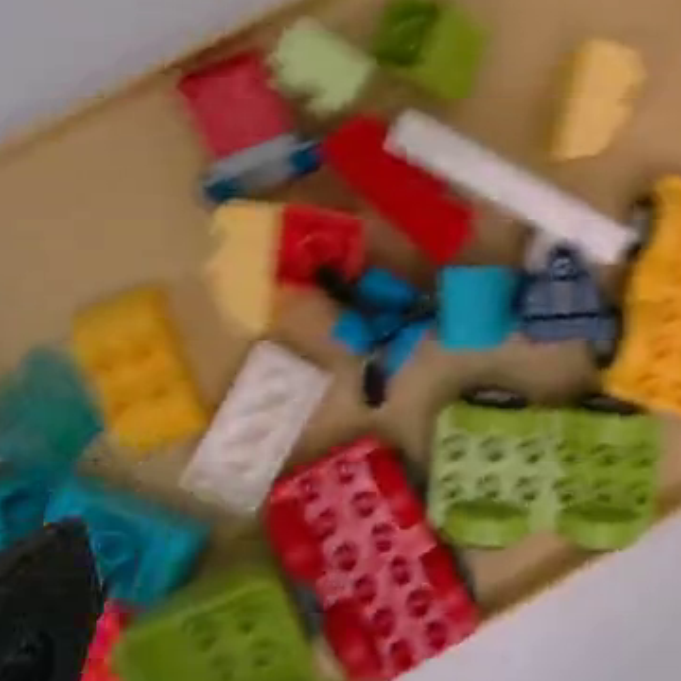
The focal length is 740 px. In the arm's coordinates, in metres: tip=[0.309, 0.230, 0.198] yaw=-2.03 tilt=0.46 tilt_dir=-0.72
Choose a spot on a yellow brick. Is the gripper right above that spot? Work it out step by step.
Yellow brick: pixel (137, 371)
Spot straight below the gripper: (391, 368)
Error right in the image ≈ -0.099 m
Error up in the image ≈ 0.000 m
Image right, in the arm's axes = (cos(yaw), sin(yaw)) = (cos(-2.03), sin(-2.03)) = (-0.443, -0.896)
Image up, in the arm's axes = (-sin(yaw), cos(yaw)) = (0.896, -0.443)
Move = error right × image right + error up × image up = -0.099 × (-0.443, -0.896) + 0.000 × (0.896, -0.443) = (0.044, 0.089) m
New position = tip + move = (0.309, 0.230) + (0.044, 0.089) = (0.353, 0.319) m
Length of the move = √(0.044² + 0.089²) = 0.099 m
Lined up (within 0.02 m)? 0.099 ≥ 0.02, so no
